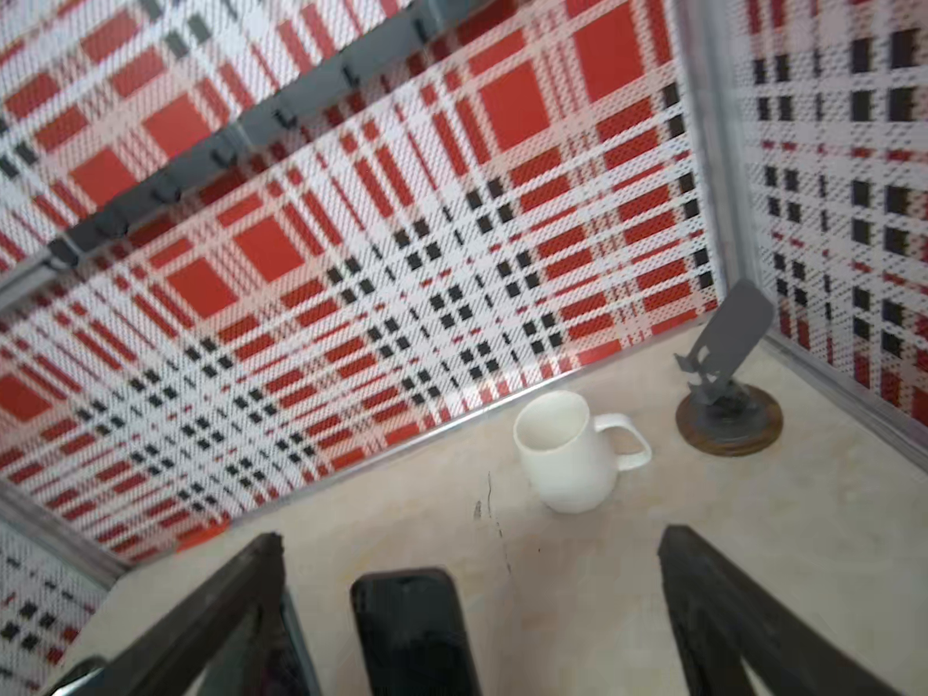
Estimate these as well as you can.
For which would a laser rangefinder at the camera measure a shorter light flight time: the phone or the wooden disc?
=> the phone
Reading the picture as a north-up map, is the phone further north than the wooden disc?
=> no
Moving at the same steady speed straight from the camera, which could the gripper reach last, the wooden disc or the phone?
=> the wooden disc
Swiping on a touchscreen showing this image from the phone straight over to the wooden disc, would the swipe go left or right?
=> right
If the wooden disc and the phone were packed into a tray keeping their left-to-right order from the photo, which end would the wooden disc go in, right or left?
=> right
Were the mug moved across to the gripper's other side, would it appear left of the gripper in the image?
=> yes
